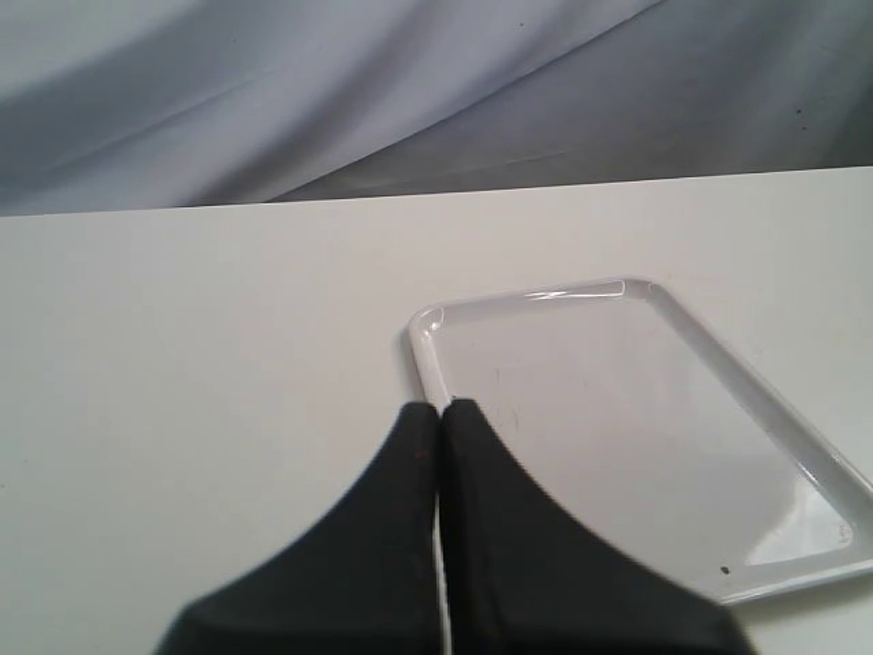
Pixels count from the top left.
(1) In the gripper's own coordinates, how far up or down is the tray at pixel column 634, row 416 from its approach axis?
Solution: Down by 5.0 inches.
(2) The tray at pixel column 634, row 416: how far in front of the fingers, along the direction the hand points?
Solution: ~9.2 inches.
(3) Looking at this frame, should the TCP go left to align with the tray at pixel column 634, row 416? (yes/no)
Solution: No.
